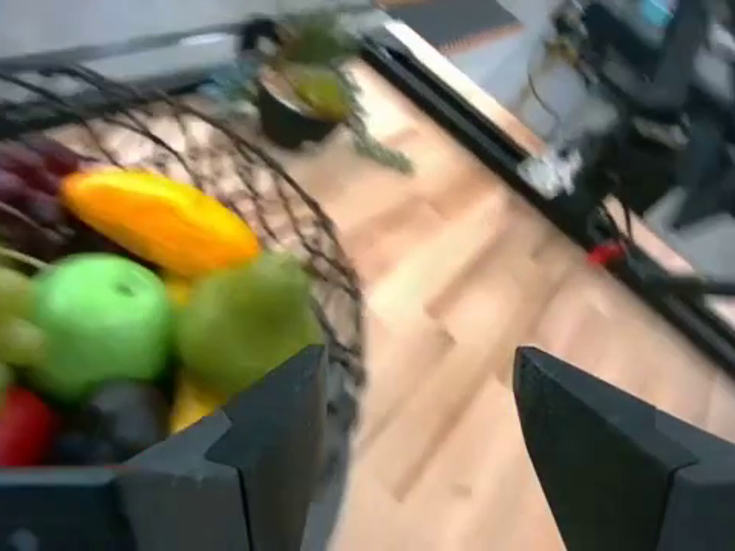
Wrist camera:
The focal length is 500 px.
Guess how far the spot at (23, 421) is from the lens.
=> About 21.9cm.
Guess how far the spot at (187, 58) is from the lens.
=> About 52.7cm.
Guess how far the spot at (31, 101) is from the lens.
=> About 41.6cm.
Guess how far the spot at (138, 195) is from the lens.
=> About 29.0cm.
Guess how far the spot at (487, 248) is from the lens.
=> About 56.0cm.
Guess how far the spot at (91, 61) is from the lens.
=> About 47.8cm.
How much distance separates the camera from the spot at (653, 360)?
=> About 55.6cm.
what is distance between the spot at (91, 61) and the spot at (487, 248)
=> About 44.5cm.
